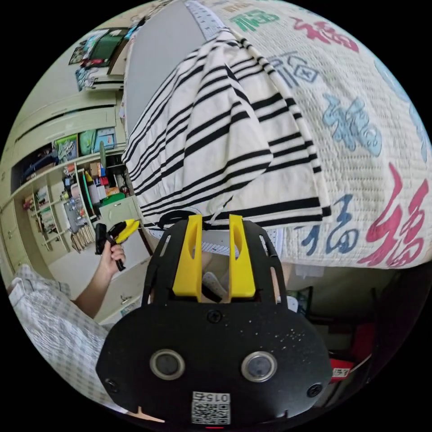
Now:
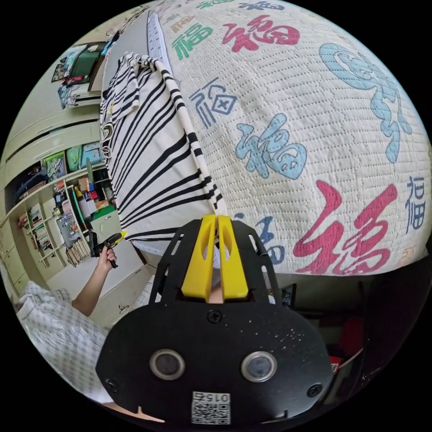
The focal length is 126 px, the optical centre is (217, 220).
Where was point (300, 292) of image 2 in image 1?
[317, 295]
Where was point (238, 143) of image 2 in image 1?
[326, 110]
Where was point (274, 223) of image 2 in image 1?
[353, 203]
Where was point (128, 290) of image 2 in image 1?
[133, 281]
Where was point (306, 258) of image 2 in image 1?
[375, 244]
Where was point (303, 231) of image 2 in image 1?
[378, 213]
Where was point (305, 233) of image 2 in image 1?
[380, 214]
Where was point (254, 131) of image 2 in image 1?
[340, 103]
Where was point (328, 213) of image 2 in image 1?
[395, 196]
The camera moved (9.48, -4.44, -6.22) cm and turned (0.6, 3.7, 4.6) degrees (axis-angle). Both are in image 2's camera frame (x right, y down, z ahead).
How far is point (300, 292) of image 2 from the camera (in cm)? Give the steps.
Match in image 1: (317, 295)
Lens distortion: too large to triangulate
Depth ~ 90.2 cm
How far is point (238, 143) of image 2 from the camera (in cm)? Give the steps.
Match in image 1: (326, 110)
Lens distortion: too large to triangulate
Depth ~ 15.9 cm
